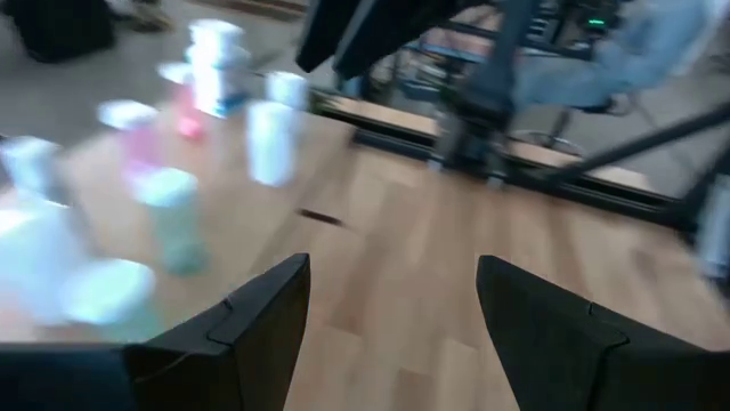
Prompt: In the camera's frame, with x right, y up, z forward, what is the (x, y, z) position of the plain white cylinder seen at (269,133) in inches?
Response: (-3.0, 2.3, 11.1)

